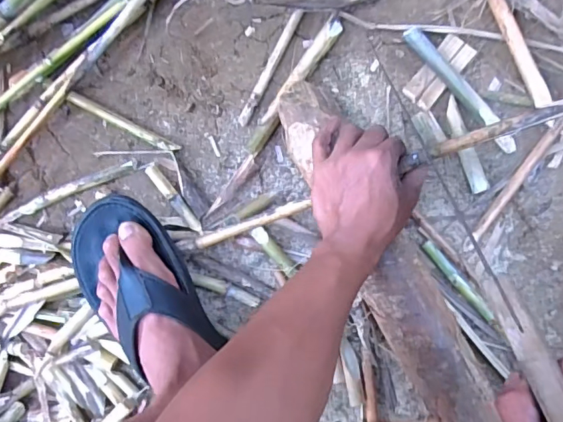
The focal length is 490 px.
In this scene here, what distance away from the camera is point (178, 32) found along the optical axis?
21.93 inches

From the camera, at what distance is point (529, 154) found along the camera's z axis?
0.499 meters

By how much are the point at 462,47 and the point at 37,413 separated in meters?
0.623

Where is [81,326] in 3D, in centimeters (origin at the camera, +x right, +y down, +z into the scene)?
(-22.5, 13.0, 55.1)

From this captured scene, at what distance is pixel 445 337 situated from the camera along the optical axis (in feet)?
1.479

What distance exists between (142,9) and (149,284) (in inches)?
12.15

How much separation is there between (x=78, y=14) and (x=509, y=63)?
0.492m

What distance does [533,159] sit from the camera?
1.631ft

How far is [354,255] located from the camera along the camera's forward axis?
39.9 cm

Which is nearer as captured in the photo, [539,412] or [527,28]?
[539,412]

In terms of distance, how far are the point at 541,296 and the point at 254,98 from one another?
14.33 inches

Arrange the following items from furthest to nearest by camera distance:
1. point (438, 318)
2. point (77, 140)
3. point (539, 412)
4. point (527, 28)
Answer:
point (77, 140) → point (527, 28) → point (438, 318) → point (539, 412)

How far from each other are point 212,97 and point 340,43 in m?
0.155

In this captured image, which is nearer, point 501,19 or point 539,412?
point 539,412

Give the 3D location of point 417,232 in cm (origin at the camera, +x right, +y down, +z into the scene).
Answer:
(14.4, 2.3, 51.7)

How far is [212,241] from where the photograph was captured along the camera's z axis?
505 mm

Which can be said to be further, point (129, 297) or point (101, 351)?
point (101, 351)

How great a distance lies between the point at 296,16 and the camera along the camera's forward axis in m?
0.533

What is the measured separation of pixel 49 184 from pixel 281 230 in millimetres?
284

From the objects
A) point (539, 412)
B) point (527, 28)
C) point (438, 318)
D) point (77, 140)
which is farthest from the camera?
point (77, 140)

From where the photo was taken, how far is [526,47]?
492mm

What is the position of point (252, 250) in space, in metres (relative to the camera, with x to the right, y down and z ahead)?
(-0.032, 0.043, 0.544)

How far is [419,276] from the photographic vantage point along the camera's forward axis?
1.529ft
